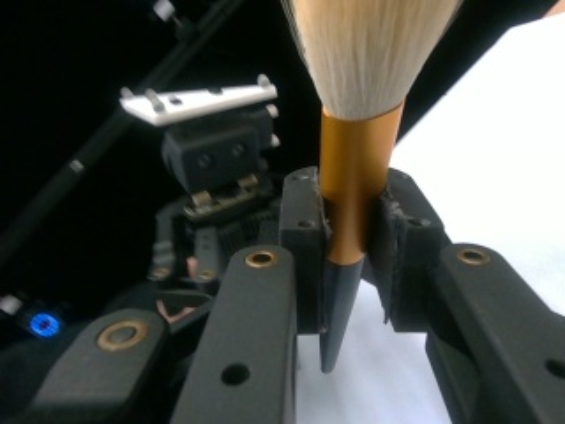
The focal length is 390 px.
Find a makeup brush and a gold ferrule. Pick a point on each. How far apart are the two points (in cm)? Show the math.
Makeup brush: pixel (371, 76), depth ≈ 7.6 cm
Gold ferrule: pixel (357, 142), depth ≈ 8.8 cm
Difference in the image plane ≈ 1.1 cm
Depth difference = 8.8 - 7.6 = 1.2 cm
Total distance = √(difference in the image plane² + depth difference²) = √(1.1² + 1.2²) = 1.6 cm
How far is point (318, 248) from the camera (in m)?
0.08
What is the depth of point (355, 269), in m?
0.12
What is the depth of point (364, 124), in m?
0.09
